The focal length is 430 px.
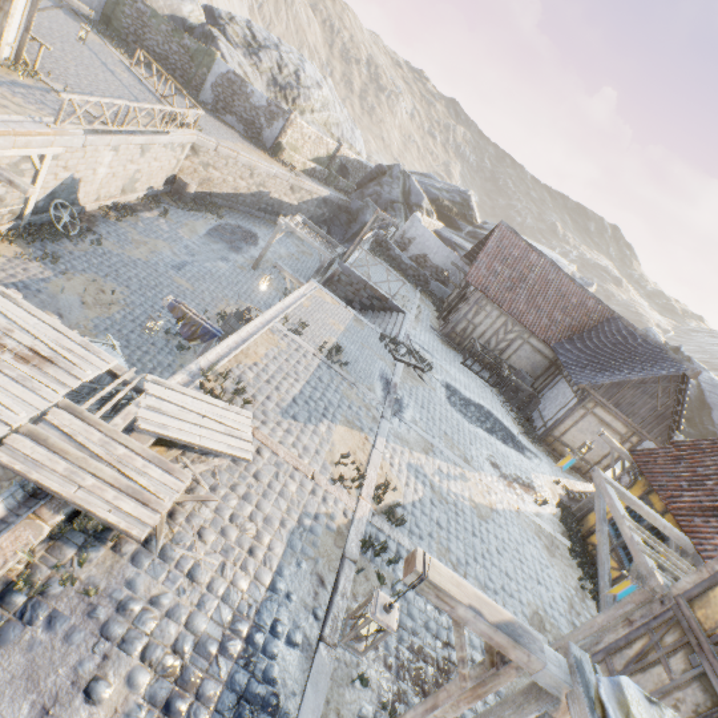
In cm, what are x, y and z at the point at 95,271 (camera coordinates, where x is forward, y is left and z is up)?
(1420, 869, 293)

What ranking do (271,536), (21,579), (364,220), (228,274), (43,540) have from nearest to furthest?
1. (21,579)
2. (43,540)
3. (271,536)
4. (228,274)
5. (364,220)

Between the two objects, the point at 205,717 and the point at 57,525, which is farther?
the point at 57,525

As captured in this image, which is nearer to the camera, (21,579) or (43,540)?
(21,579)

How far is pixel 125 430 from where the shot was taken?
666cm

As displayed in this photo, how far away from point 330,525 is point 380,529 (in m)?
1.22

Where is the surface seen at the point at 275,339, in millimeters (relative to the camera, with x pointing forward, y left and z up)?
(11301, 2169, 549)

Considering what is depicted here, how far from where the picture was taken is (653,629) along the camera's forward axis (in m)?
6.86

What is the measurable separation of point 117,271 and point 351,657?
45.9ft

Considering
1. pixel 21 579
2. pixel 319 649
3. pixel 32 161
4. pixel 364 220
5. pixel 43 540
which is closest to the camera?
pixel 21 579

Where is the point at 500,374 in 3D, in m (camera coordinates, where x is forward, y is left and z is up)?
(19.47, -6.56, -0.64)

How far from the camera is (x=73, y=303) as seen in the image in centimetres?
1261

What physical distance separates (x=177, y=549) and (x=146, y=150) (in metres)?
17.7

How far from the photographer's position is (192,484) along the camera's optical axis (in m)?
6.71

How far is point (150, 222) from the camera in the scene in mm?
18862

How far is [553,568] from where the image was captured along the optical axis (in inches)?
445

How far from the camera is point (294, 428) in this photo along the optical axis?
9109 mm

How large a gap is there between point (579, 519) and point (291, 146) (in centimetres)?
2885

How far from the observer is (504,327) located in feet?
67.3

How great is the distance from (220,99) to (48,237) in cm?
1946

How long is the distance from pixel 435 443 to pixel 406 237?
1728 centimetres

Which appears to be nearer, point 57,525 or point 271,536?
point 57,525

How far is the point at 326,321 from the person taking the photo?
559 inches
